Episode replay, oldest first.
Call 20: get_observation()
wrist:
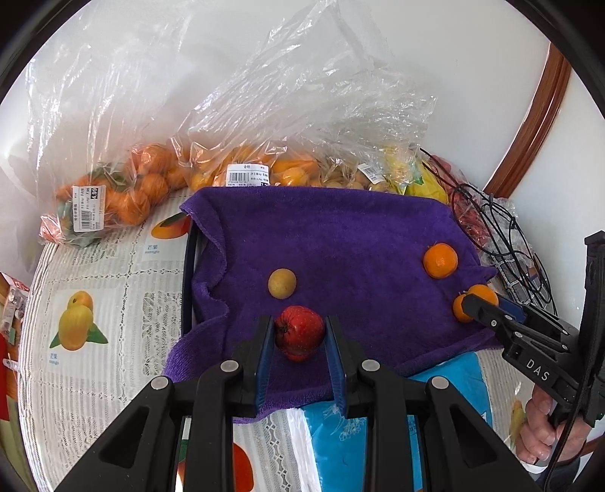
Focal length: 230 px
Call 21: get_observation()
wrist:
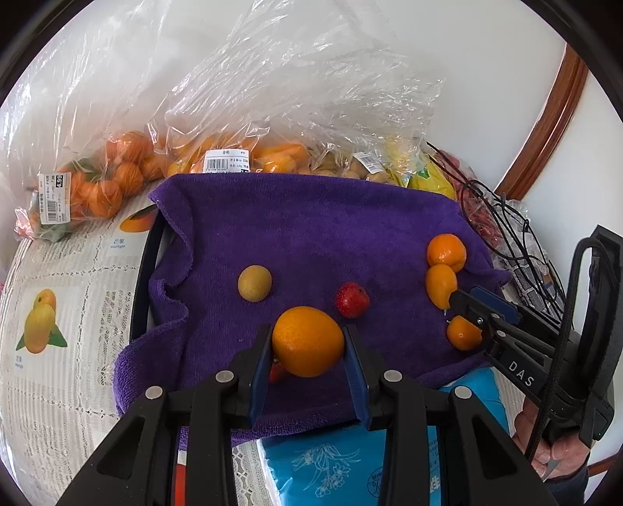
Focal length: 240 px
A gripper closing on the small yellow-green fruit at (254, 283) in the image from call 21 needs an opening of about 2.4cm.
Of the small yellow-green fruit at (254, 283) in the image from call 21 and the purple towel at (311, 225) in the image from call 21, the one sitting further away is the purple towel.
